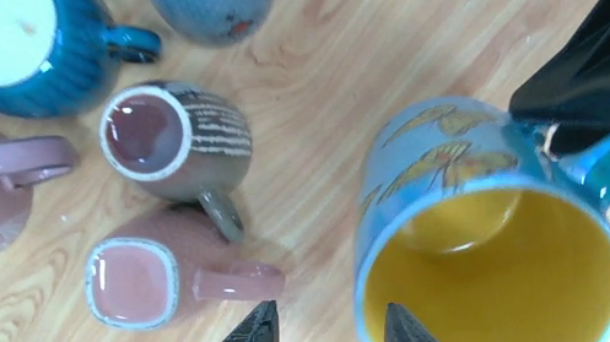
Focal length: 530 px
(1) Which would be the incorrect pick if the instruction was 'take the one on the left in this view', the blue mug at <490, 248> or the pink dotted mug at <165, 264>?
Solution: the blue mug
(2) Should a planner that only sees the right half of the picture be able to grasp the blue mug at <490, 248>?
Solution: yes
